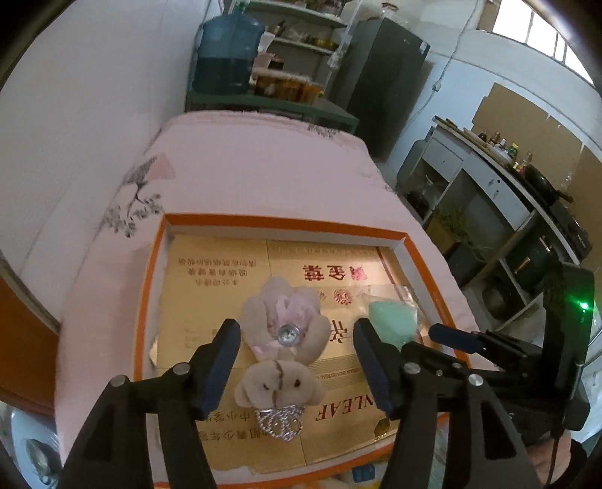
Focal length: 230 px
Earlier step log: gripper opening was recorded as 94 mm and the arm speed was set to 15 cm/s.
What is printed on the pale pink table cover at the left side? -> A dark tree-like design
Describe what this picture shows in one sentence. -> A wrist or hand-held gripper camera looks down at a shallow orange-edged box holding small plush toys on a table with a pale pink cover, with a kitchen area behind it.
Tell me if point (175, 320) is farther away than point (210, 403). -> Yes.
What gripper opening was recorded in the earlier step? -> 94 mm
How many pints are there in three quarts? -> There are six pints in three quarts.
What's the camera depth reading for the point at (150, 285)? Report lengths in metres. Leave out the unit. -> 0.157
